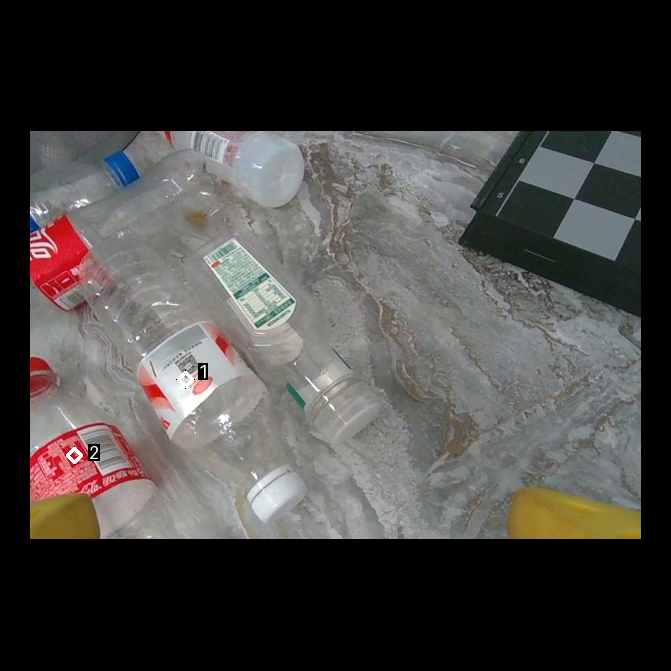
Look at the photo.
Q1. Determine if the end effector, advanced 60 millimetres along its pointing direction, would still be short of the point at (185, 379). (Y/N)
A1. Y

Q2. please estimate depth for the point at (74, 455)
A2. 235 millimetres

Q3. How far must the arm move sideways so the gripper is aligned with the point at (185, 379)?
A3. 67 millimetres to the left

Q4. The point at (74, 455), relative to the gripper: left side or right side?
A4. left

